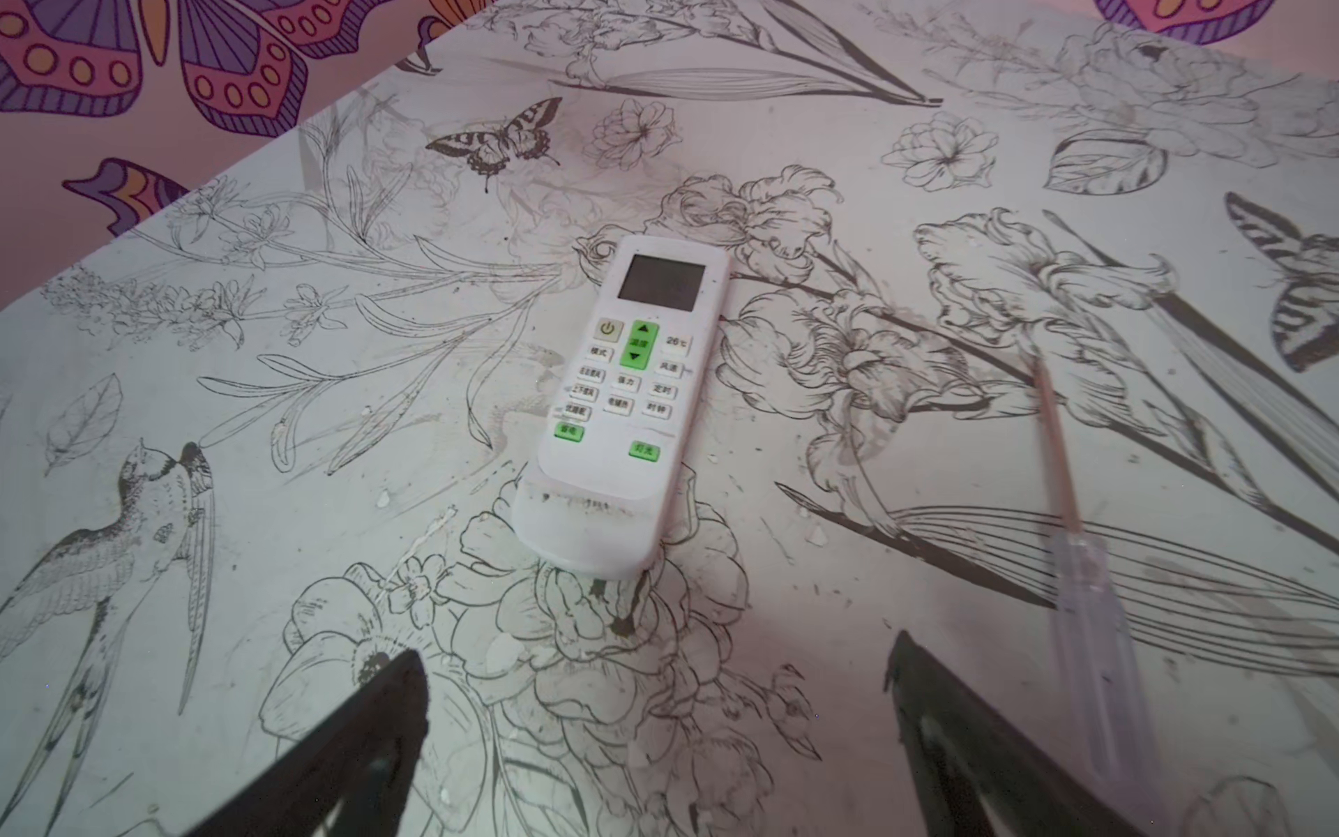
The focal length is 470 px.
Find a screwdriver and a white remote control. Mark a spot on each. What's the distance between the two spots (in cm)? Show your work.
Screwdriver: pixel (1090, 626), depth ~ 15.5 cm
White remote control: pixel (597, 483), depth ~ 17.4 cm
Gap across the image ~ 16.9 cm
Depth gap = 17.4 - 15.5 = 1.9 cm
Total distance = sqrt(gap across the image**2 + depth gap**2) = sqrt(16.9**2 + 1.9**2) = 17.0 cm
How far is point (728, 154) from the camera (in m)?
0.274
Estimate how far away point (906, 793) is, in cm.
14.0
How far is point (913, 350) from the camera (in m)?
0.207
